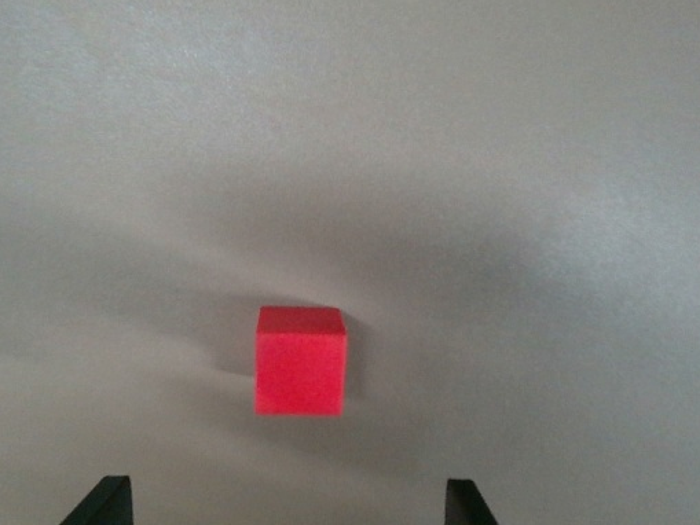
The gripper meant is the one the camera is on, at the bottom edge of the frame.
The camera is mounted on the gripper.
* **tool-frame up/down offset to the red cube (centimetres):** up 5
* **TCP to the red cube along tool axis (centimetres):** 3
